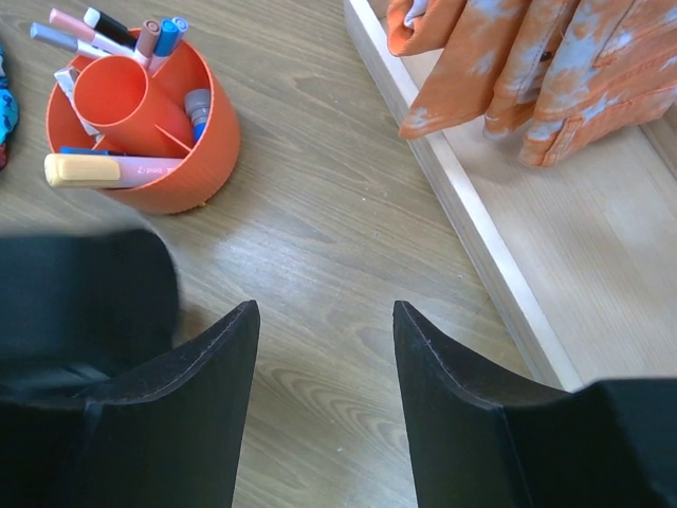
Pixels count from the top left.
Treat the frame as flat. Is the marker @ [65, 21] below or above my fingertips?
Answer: The marker @ [65, 21] appears above the fingertips in the frame.
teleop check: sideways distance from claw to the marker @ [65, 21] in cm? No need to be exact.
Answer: 21 cm left or so.
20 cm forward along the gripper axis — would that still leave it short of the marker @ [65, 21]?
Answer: Yep
